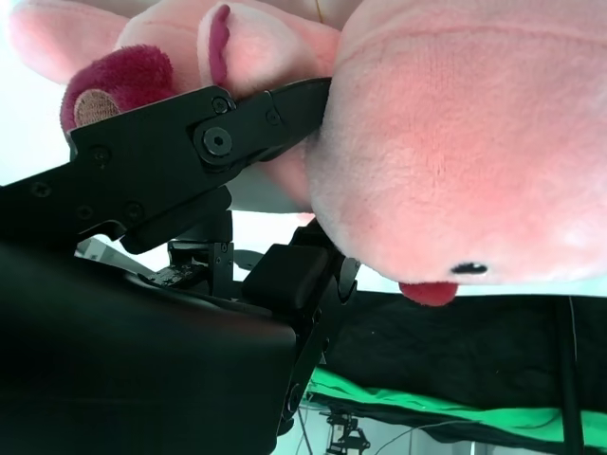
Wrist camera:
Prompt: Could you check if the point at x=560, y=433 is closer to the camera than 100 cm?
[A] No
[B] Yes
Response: [B]

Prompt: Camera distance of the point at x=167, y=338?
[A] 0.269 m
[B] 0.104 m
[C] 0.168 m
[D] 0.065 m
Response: [D]

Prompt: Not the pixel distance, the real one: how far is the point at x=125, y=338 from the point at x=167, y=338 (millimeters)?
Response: 7 mm

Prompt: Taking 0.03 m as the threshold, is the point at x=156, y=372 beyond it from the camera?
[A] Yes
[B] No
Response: [A]

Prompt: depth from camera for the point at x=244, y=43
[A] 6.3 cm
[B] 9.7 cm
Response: [B]

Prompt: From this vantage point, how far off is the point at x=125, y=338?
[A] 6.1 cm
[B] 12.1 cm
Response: [A]

